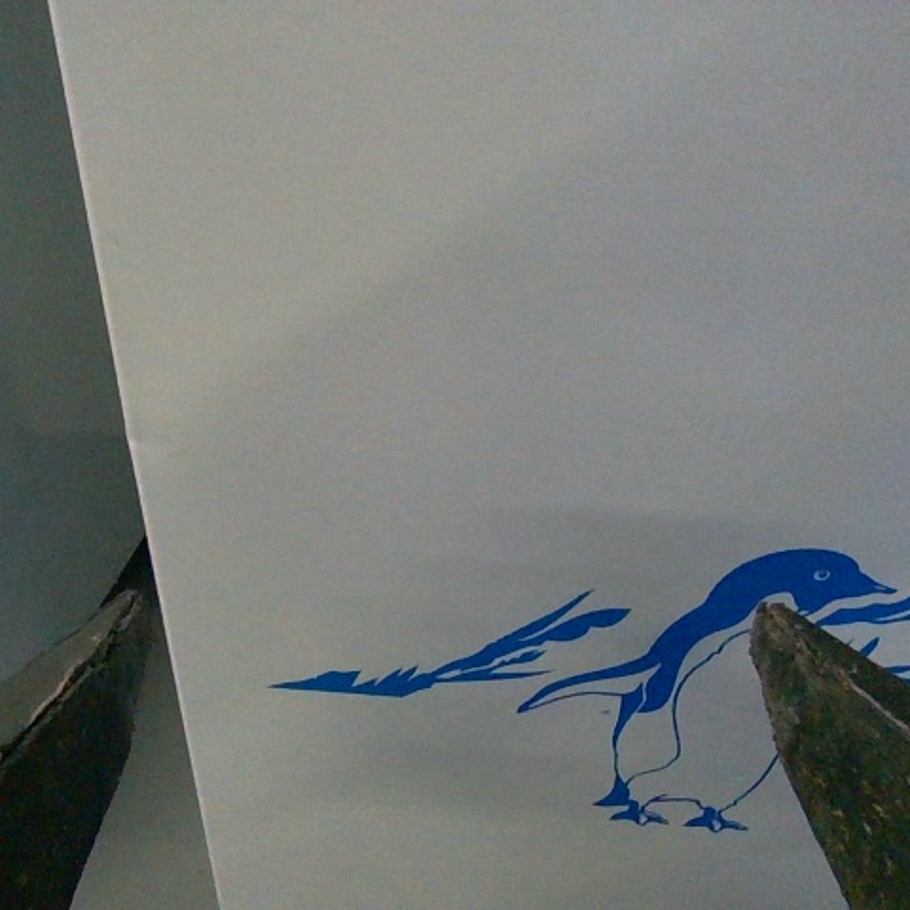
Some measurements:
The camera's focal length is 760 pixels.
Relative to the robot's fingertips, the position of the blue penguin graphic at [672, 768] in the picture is lower.
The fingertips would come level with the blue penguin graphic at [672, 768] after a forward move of 3.6 in.
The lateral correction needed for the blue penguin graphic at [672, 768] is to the right.
